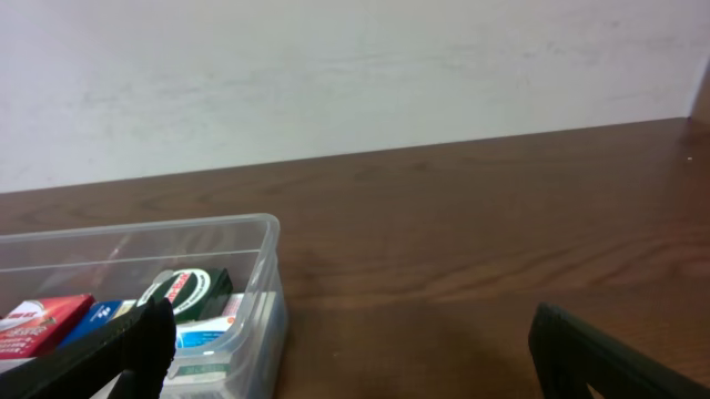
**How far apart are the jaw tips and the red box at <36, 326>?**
about 0.331 meters

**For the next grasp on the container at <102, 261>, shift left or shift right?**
left

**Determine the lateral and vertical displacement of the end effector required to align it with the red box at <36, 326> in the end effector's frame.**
0.258 meters to the left, 0.145 meters down

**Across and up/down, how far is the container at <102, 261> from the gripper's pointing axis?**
0.222 meters to the left, 0.111 meters down

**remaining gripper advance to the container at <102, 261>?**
about 0.190 meters

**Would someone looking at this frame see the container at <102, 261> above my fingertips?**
yes

